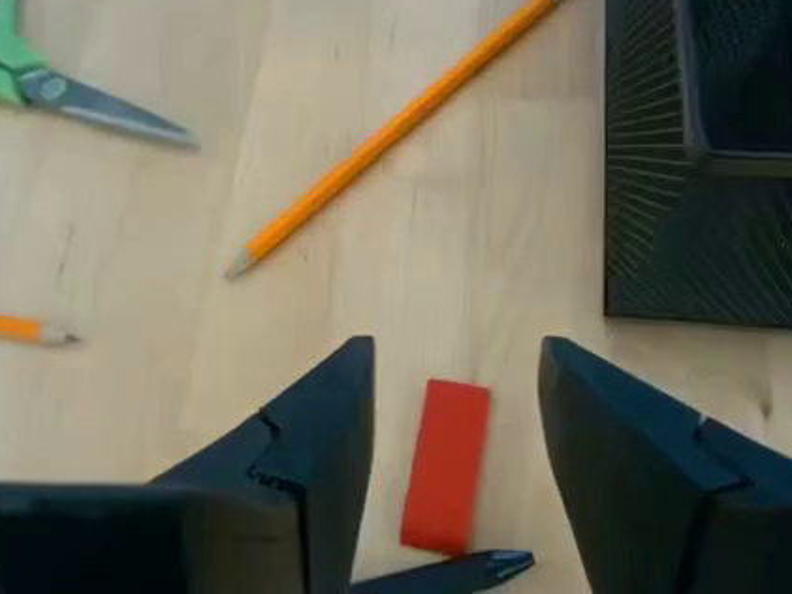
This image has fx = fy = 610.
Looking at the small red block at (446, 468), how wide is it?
2 centimeters
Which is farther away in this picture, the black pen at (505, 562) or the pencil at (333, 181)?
the pencil
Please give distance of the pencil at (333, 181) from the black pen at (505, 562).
14 centimeters
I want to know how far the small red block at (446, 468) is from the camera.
19 centimeters
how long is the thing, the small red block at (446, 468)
5 centimeters
